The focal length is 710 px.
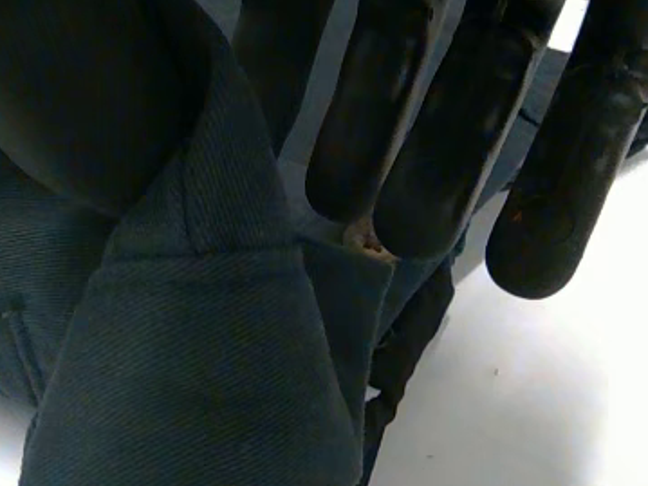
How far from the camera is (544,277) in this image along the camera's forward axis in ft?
0.386

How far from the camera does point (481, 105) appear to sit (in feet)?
0.402

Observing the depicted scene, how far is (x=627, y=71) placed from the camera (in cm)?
11.7

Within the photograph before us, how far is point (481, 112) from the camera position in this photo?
122 millimetres

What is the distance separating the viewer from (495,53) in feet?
0.406
